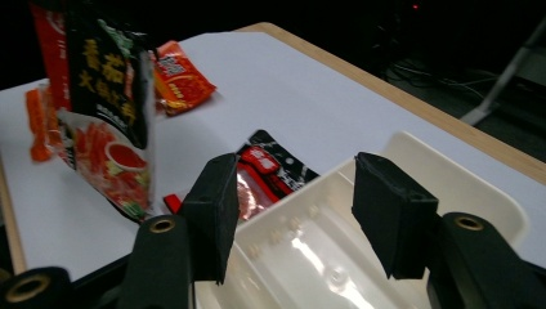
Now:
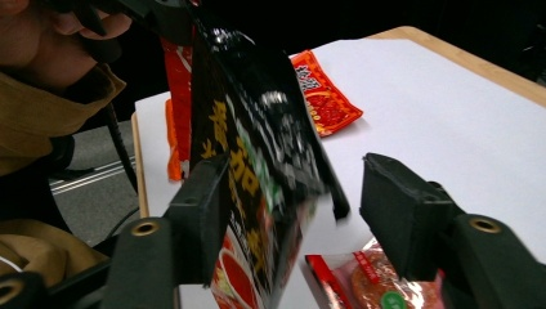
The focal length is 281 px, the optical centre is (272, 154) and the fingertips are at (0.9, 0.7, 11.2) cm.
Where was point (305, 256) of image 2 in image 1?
[163, 198]
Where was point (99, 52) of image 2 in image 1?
out of view
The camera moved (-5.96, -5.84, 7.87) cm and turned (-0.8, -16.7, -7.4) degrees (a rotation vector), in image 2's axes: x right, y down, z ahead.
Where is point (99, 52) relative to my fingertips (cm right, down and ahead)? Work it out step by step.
In image 1: out of view, so can't triangulate
Depth by eye ≈ 21.7 cm
Right of the camera ≈ -13.5 cm
Down from the camera ≈ -8.0 cm
From the fingertips = (right, down, depth) - fingertips = (-13.5, -8.0, 21.7) - (0.9, 0.7, 11.2) = (-14.4, -8.7, 10.5) cm
Is that point where the fingertips would close? no
